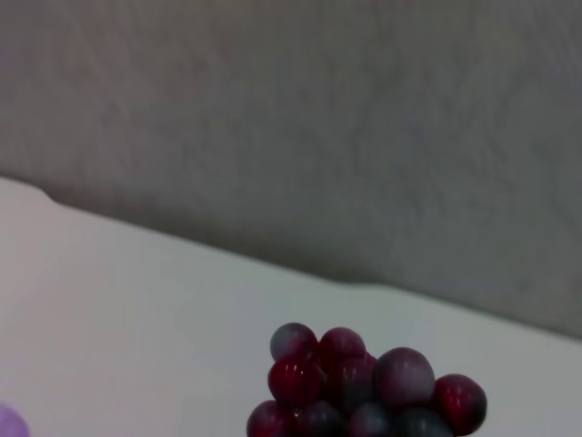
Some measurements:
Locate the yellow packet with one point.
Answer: No yellow packet in view, so I can't say.
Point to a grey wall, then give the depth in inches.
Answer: <291, 119>, 20.2 inches
